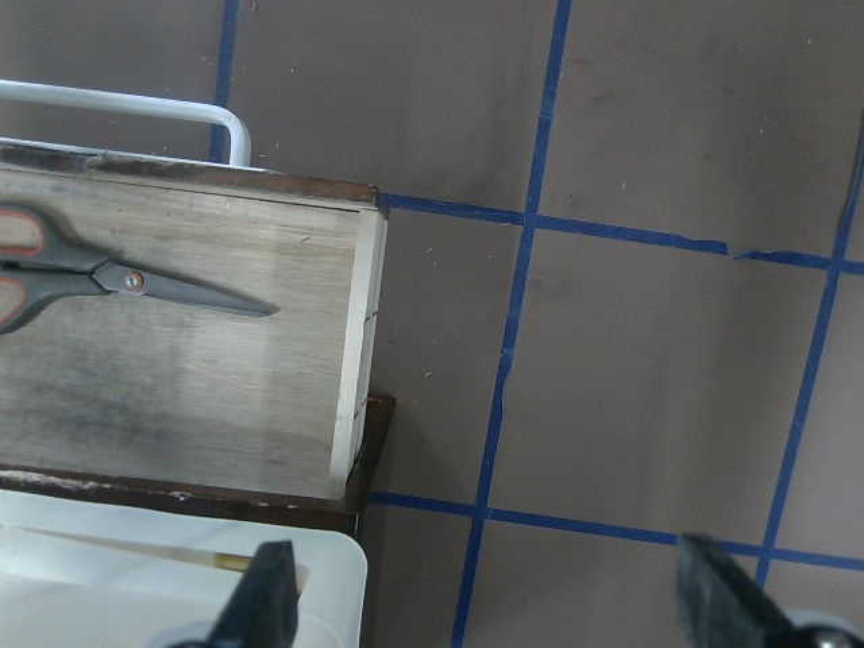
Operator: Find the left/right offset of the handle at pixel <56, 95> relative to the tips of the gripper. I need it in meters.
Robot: 0.217 m to the left.
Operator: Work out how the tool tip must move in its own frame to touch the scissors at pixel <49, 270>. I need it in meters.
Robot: 0.238 m to the left; 0.068 m up; 0.209 m forward.
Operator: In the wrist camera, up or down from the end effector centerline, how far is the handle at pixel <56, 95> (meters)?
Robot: 0.163 m up.
